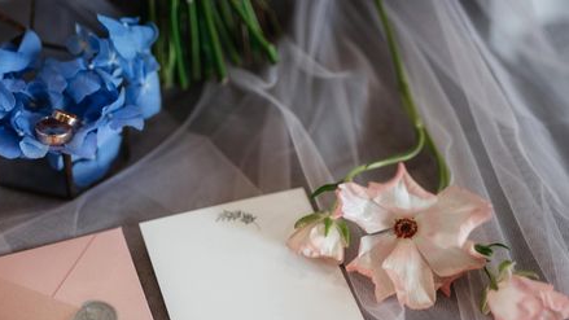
Operator: What is the depth value of the blush rose bloom at x=412, y=236 (centimetres)? Just the number.
Robot: 66.0
Operator: What is the depth value of pixel x=262, y=61 (centimetres)? Just the number.
Robot: 81.5
Operator: What is the depth value of the ivory invitation card (centimetres)? Just the number.
Robot: 66.8
